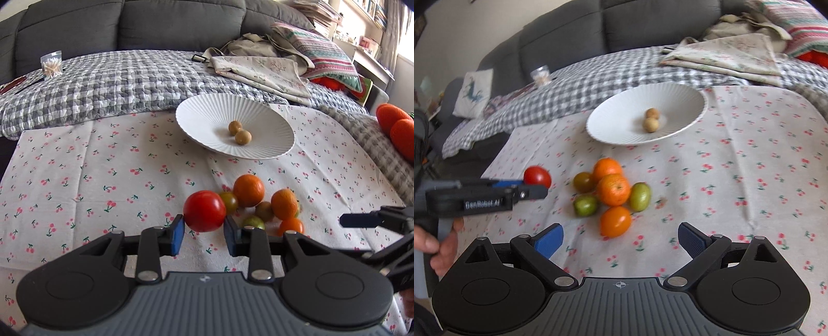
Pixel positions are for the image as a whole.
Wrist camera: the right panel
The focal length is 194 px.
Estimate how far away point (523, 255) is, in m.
0.070
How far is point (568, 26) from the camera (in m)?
0.778
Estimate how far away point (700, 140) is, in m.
0.281
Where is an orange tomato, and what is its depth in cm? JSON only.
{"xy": [615, 222], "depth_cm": 20.2}
